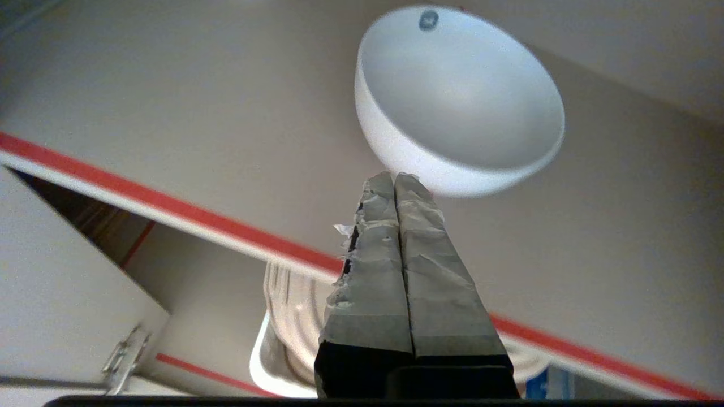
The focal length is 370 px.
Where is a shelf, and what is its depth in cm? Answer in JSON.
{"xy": [169, 113], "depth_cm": 20.8}
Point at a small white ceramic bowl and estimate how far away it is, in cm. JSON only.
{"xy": [460, 102], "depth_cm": 23.9}
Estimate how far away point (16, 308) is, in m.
0.236
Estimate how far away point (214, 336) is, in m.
0.538
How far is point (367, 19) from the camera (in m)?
0.286
